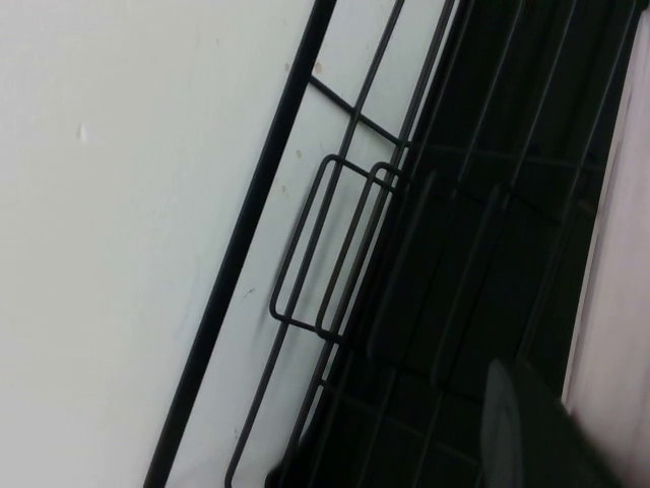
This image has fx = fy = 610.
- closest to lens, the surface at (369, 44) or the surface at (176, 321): the surface at (176, 321)
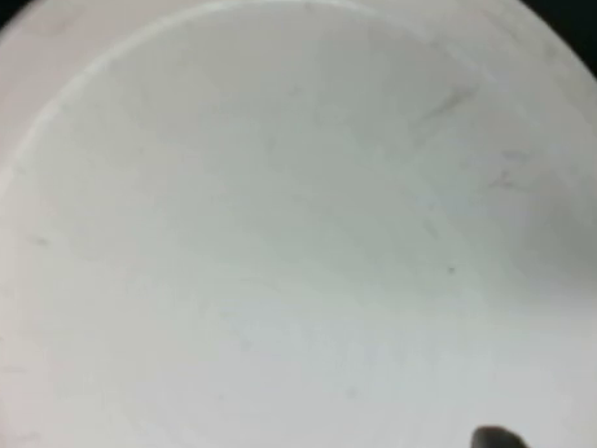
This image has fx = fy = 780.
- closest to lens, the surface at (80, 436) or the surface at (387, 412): the surface at (387, 412)
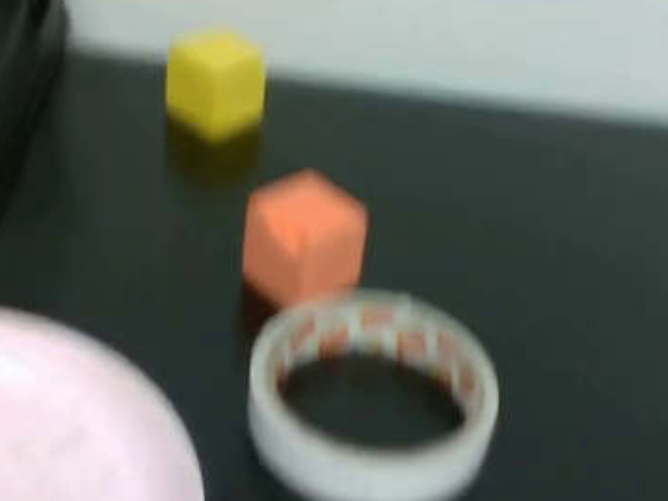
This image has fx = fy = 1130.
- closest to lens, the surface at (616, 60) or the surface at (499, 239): the surface at (499, 239)
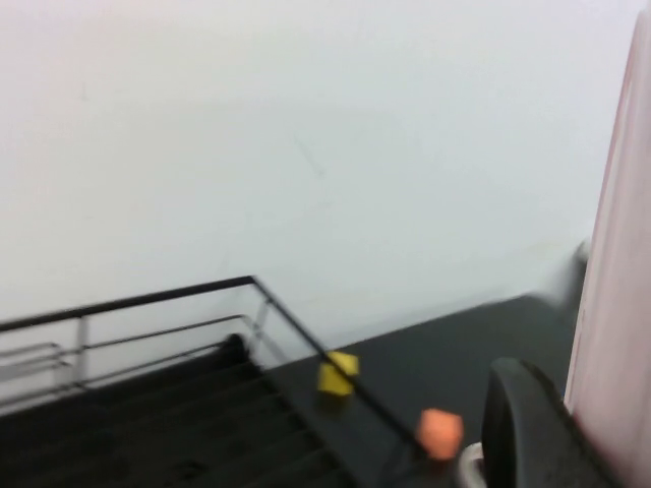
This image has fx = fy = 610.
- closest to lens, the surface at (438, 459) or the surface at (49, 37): the surface at (49, 37)
